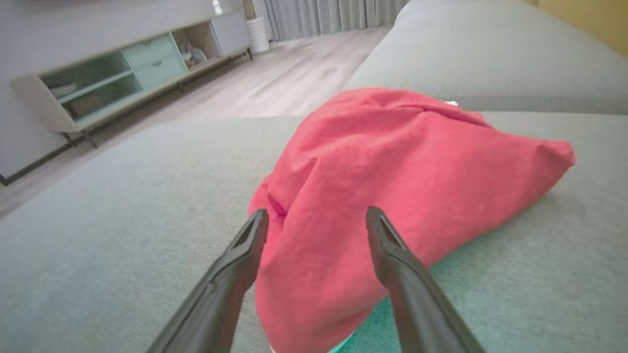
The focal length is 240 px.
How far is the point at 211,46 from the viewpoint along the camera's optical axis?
7.905 ft

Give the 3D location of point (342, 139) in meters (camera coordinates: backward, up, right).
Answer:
(-0.159, 0.024, 0.018)

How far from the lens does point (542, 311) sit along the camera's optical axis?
0.351ft

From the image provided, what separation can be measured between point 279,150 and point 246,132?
0.325 feet

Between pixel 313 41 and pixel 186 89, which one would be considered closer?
pixel 186 89

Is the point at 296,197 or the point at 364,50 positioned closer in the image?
the point at 296,197

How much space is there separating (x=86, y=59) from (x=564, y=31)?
235.7 centimetres

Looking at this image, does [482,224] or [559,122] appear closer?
[482,224]

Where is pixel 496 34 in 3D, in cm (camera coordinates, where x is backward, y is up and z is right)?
(-55.8, 32.3, 41.4)

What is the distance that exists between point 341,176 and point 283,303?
0.07 m

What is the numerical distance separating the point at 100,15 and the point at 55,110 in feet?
2.93

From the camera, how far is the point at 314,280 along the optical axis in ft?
0.35

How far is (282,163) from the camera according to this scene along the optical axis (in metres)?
0.15

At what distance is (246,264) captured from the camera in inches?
3.12

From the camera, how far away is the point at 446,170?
141mm

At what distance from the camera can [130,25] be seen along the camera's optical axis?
2005 millimetres

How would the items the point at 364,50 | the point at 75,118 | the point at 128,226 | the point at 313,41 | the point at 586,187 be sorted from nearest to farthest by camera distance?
the point at 586,187
the point at 128,226
the point at 75,118
the point at 364,50
the point at 313,41

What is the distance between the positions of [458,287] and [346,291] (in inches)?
2.60

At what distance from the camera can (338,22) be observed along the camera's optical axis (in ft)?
10.66

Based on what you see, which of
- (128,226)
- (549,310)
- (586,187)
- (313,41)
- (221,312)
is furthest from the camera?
(313,41)

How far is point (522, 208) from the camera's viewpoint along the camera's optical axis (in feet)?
0.47

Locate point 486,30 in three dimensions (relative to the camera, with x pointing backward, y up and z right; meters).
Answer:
(-0.590, 0.350, 0.413)

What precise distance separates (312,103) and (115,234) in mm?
1319
